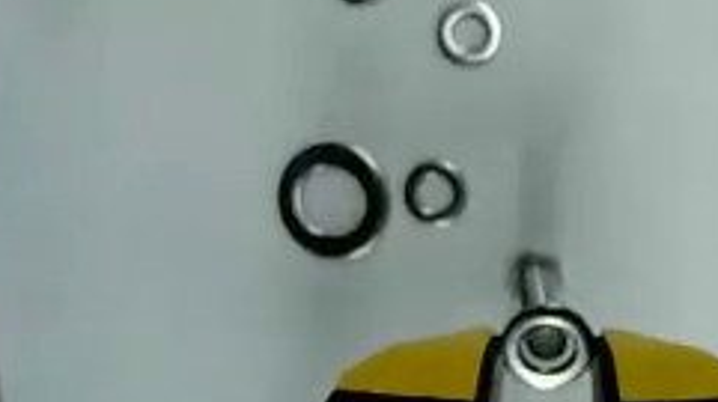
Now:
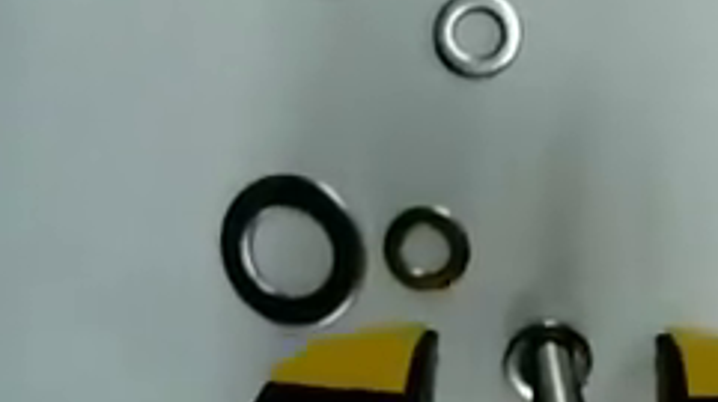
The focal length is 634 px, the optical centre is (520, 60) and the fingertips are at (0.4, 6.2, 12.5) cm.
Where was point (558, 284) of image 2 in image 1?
[538, 221]
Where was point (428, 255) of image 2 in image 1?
[437, 197]
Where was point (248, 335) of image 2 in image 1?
[298, 268]
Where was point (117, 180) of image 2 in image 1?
[186, 154]
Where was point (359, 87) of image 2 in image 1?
[380, 74]
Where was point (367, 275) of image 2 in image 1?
[391, 214]
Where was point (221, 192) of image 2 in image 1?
[276, 158]
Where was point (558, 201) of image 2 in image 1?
[535, 157]
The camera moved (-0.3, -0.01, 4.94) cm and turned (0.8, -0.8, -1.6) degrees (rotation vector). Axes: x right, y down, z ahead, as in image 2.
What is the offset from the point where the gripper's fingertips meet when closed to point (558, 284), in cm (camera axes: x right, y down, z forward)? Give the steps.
Match in image 1: (538, 221)
Lens distortion: too large to triangulate
Estimated depth ≈ 13.5 cm
Right of the camera ≈ 0.9 cm
Down from the camera ≈ 5.0 cm
Offset = (right, down, depth) - fingertips = (0.9, 5.0, 13.5) - (0.4, 6.2, 12.5) = (0.5, -1.2, 1.0) cm
Between the fingers? maybe
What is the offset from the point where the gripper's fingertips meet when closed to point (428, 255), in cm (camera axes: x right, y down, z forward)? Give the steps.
Match in image 1: (437, 197)
Lens distortion: too large to triangulate
Estimated depth ≈ 13.5 cm
Right of the camera ≈ -2.0 cm
Down from the camera ≈ 4.3 cm
Offset = (right, down, depth) - fingertips = (-2.0, 4.3, 13.5) - (0.4, 6.2, 12.5) = (-2.4, -1.9, 1.0) cm
Between the fingers? no
